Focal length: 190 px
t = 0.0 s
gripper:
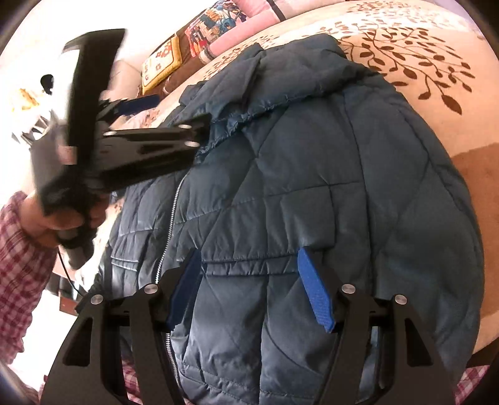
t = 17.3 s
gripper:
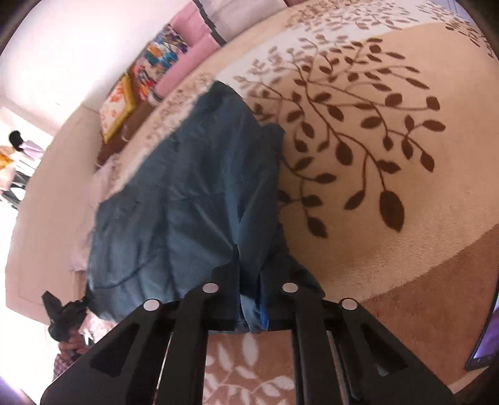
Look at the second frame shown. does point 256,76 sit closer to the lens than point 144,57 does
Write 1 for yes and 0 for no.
1
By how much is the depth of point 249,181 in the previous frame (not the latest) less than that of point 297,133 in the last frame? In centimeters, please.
4.3 cm
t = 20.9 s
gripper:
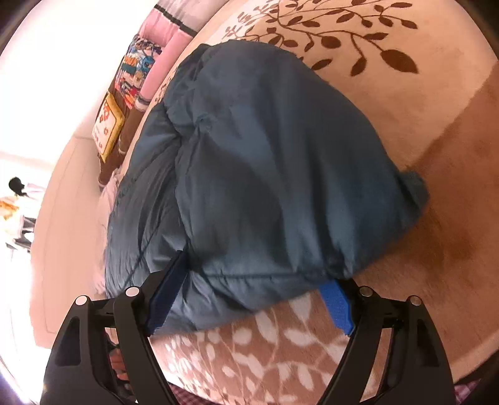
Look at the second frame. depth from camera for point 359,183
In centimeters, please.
14.4 cm
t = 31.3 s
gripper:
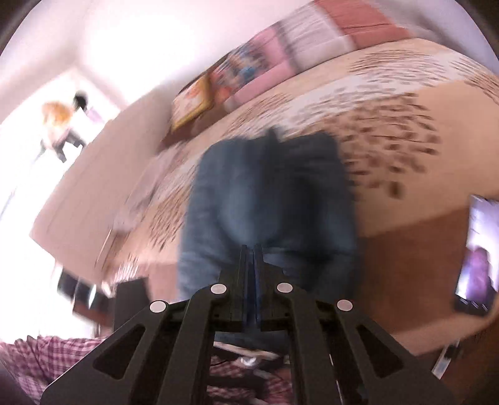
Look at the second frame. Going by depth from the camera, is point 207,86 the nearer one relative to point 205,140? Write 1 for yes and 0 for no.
0
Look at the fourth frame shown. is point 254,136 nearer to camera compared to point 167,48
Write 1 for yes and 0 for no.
1
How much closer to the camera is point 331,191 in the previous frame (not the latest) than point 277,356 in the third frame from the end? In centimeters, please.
4.9 cm
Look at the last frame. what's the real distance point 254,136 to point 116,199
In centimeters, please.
107.5 cm
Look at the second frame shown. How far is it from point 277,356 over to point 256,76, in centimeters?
41.9 cm
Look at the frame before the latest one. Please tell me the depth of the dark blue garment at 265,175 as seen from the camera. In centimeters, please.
10.9 cm
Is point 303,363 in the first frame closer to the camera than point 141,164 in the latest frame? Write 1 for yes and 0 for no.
1
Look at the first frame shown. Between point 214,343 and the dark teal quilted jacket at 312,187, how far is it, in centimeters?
13.8 cm
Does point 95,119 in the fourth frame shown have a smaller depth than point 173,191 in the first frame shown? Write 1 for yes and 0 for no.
0
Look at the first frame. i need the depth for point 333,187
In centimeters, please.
11.9 cm
